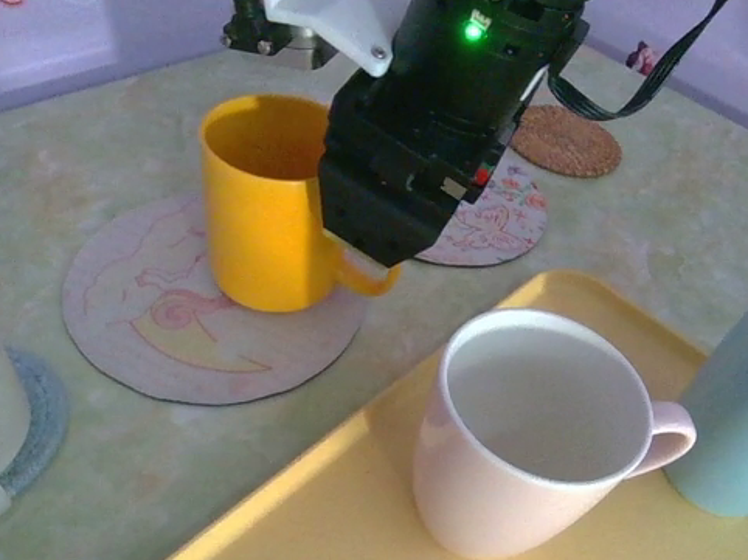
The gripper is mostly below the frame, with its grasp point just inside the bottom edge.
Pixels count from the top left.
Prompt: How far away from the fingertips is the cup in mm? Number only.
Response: 234

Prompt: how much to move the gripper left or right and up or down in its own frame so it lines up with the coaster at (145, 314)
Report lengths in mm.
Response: left by 139, down by 72

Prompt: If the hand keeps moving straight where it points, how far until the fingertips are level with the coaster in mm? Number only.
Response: 250

